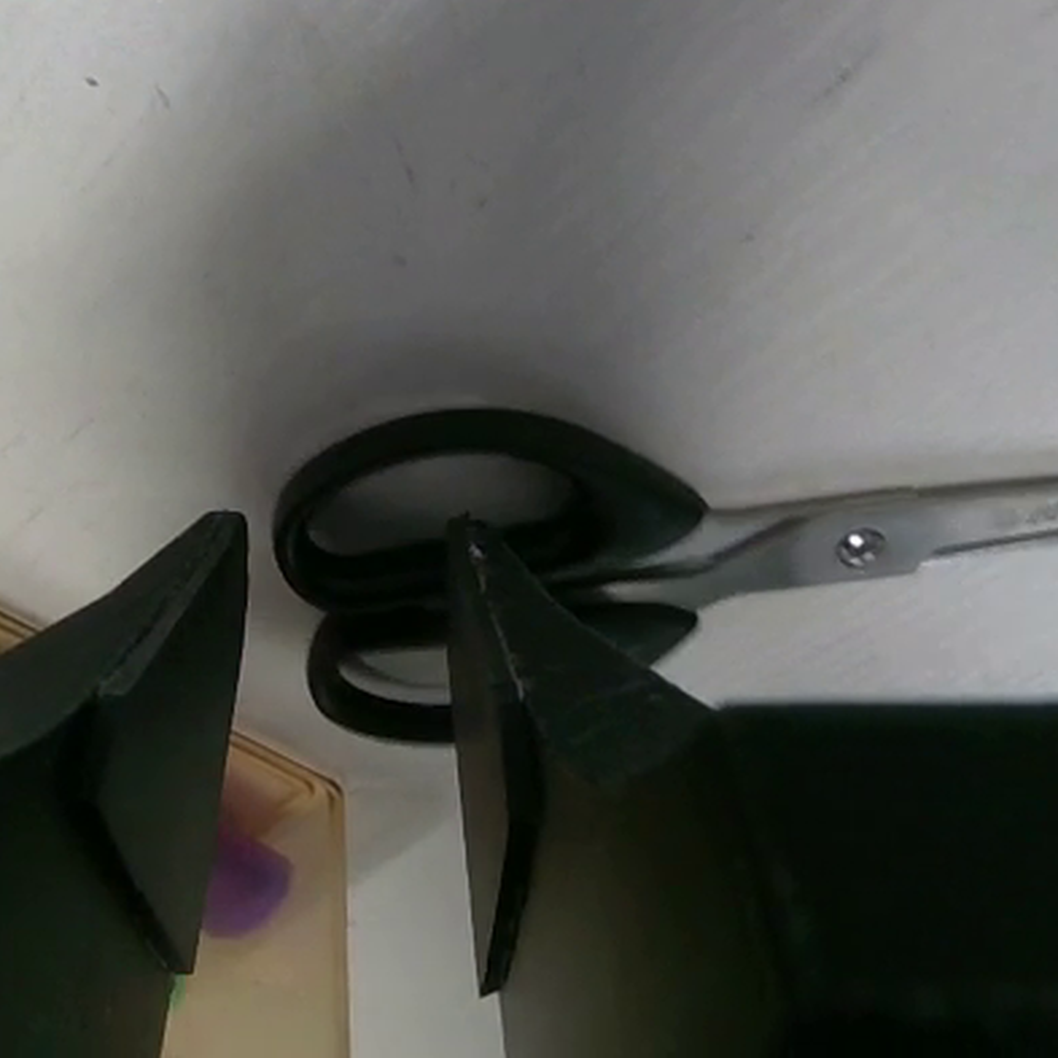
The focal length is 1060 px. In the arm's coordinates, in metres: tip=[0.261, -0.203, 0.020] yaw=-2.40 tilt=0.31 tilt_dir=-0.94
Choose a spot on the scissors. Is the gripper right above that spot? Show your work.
Scissors: pixel (631, 553)
Spot straight below the gripper: (343, 506)
Gap right in the image ≈ 0.042 m
Gap up in the image ≈ -0.006 m
Image right, in the arm's axes = (cos(yaw), sin(yaw)) = (cos(-2.40), sin(-2.40)) = (-0.737, -0.675)
Image up, in the arm's axes = (-sin(yaw), cos(yaw)) = (0.675, -0.737)
Move = gap right × image right + gap up × image up = 0.042 × (-0.737, -0.675) + (-0.006) × (0.675, -0.737) = (-0.035, -0.024) m
New position = tip + move = (0.261, -0.203) + (-0.035, -0.024) = (0.226, -0.227) m
Length of the move = √((-0.035)² + (-0.024)²) = 0.042 m
Lined up (within 0.02 m)? 0.042 ≥ 0.02, so no
